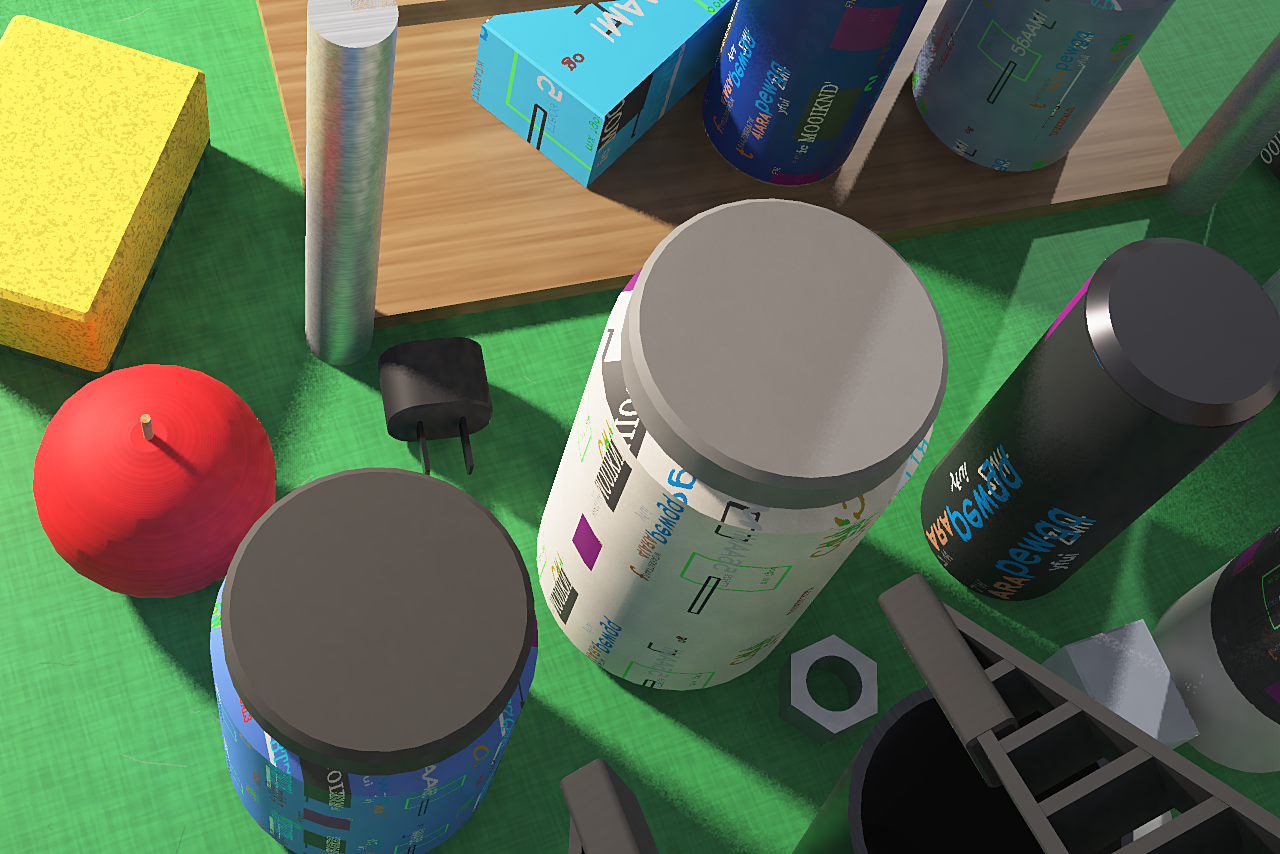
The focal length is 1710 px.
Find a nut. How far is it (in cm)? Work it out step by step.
Location: (844, 668)
Opposite edges: (801, 730), (856, 649)
Size in the image = sqrt((856 - 801)^2 + (730 - 649)^2) = 98 px
Physical size ≈ 2.8 cm
Distance = focal length * physical size / size in the image = 1710 * 2.8 / 98 = 48.9 cm
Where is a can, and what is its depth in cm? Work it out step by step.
Location: (1103, 417)
Opposite edges: (1033, 347), (1162, 496)
Size in the image = sqrt((1162 - 1033)^2 + (496 - 347)^2) = 197 px
Physical size ≈ 5.2 cm
Distance = focal length * physical size / size in the image = 1710 * 5.2 / 197 = 45.1 cm
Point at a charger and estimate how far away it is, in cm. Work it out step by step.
Location: (435, 392)
Opposite edges: (385, 416), (490, 400)
Size in the image = sqrt((490 - 385)^2 + (416 - 400)^2) = 106 px
Physical size ≈ 3.1 cm
Distance = focal length * physical size / size in the image = 1710 * 3.1 / 106 = 50.0 cm
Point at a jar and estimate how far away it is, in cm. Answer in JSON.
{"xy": [371, 661], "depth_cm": 37.2}
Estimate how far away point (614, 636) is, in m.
0.465
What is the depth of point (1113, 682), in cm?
49.8
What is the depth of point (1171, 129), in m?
0.610
